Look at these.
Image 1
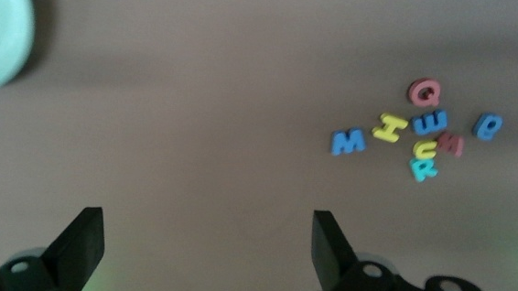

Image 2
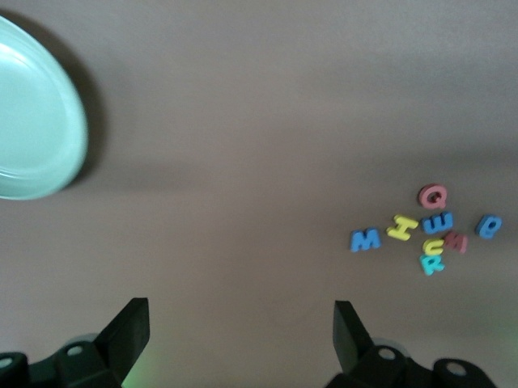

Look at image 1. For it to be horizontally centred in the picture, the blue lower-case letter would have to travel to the left.
